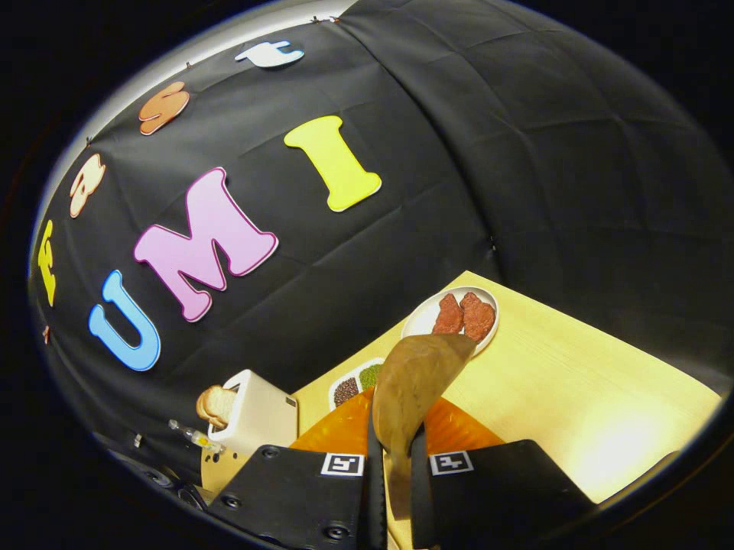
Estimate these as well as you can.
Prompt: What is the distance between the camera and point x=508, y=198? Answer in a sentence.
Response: The z-distance from the camera to point x=508, y=198 is 25.7 inches.

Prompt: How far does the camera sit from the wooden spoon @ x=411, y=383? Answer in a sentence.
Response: The camera sees the wooden spoon @ x=411, y=383 at a depth of 3.7 inches.

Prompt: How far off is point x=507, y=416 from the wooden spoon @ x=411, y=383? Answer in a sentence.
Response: The vector from the wooden spoon @ x=411, y=383 to point x=507, y=416 has a length of 11.0 inches.

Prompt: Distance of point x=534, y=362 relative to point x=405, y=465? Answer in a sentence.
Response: Point x=405, y=465 and point x=534, y=362 are 12.9 inches apart.

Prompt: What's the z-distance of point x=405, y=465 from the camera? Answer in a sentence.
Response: Relative to the camera, point x=405, y=465 sits at a depth of 2.7 inches.

